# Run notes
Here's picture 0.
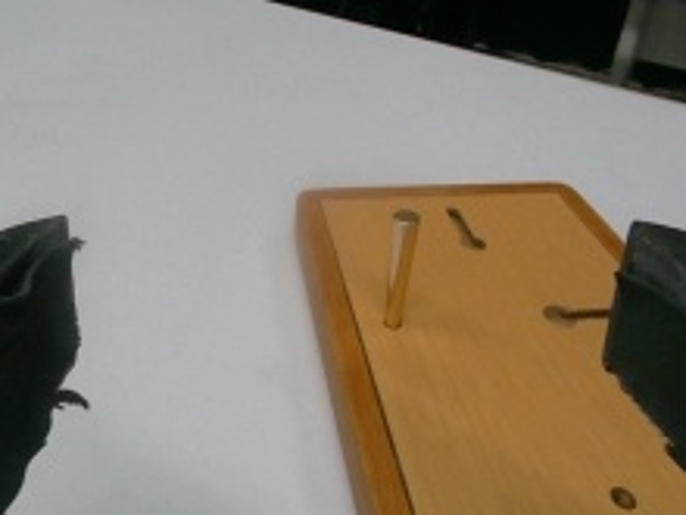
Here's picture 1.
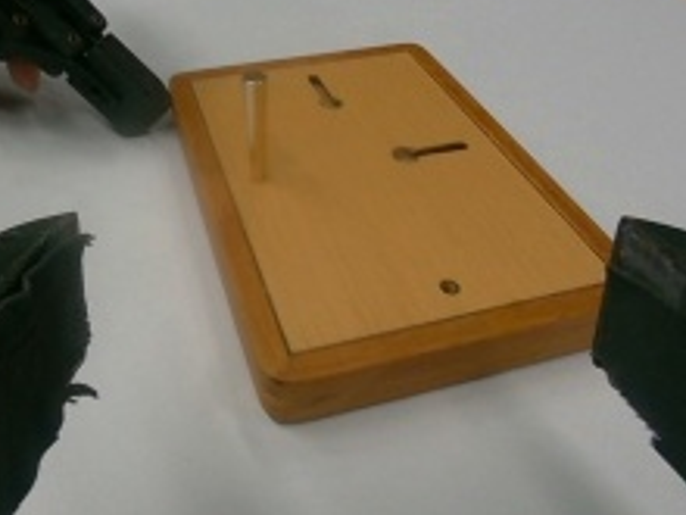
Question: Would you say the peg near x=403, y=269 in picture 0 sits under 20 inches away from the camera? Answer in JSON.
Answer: {"estimate": true}

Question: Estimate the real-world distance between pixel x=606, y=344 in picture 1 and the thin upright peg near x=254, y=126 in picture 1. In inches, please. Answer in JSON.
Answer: {"estimate_in": 6.2}

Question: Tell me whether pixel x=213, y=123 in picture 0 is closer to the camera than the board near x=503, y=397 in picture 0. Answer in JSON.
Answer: {"estimate": false}

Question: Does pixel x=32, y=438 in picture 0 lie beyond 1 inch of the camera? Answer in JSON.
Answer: {"estimate": true}

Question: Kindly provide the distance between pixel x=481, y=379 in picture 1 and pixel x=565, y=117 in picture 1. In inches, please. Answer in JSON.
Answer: {"estimate_in": 6.4}

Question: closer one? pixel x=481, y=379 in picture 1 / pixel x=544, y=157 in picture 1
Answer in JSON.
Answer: {"estimate": "pixel x=481, y=379 in picture 1"}

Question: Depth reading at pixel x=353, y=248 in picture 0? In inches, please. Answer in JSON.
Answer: {"estimate_in": 9.8}

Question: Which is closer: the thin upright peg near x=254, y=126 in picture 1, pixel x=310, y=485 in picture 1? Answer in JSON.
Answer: {"estimate": "pixel x=310, y=485 in picture 1"}

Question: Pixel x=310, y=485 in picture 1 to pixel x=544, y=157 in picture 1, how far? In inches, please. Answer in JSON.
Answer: {"estimate_in": 7.1}

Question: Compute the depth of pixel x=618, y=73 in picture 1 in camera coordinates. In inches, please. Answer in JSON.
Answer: {"estimate_in": 13.8}

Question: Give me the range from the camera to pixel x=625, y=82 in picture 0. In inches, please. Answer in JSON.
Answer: {"estimate_in": 68.6}

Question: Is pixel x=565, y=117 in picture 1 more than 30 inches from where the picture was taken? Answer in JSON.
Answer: {"estimate": false}

